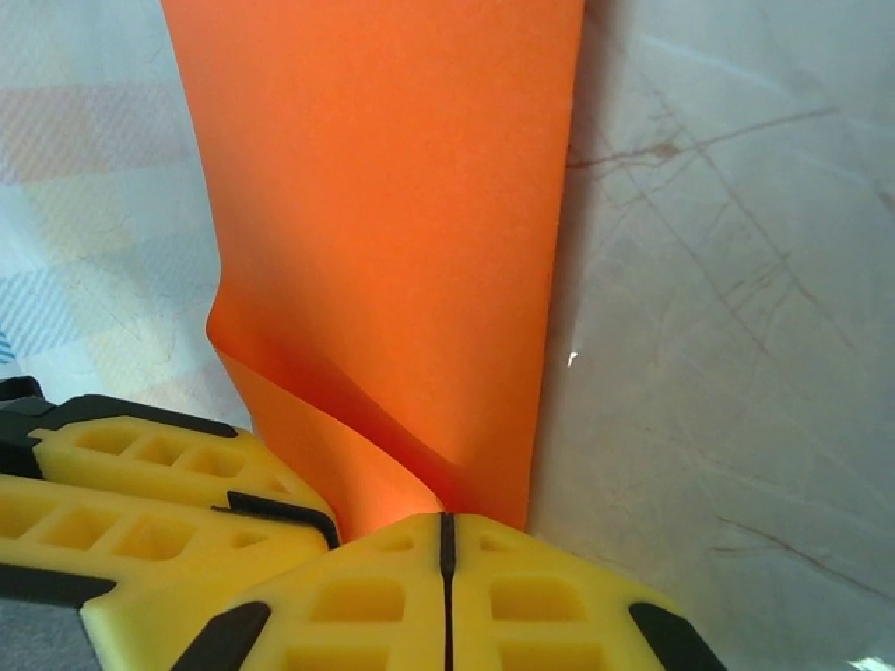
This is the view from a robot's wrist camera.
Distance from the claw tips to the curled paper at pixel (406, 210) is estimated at 2.2in.
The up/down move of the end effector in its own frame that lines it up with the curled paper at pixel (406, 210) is 2.1in up.
